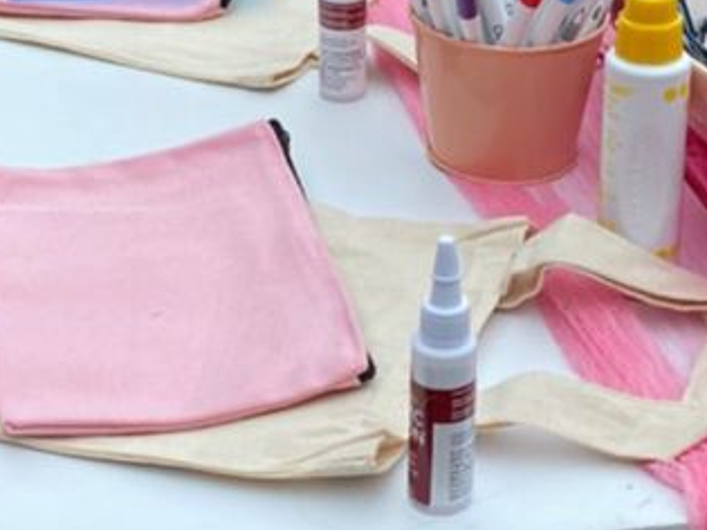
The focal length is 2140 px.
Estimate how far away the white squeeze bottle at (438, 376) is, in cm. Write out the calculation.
Edges: (446, 236), (439, 515)
Actual size ≈ 12.7 cm
Size in the image = √((446 - 439)² + (515 - 236)²) = 279 px
Distance from the camera = focal length × actual size / size in the image = 2140 × 12.7 / 279 = 97.4 cm
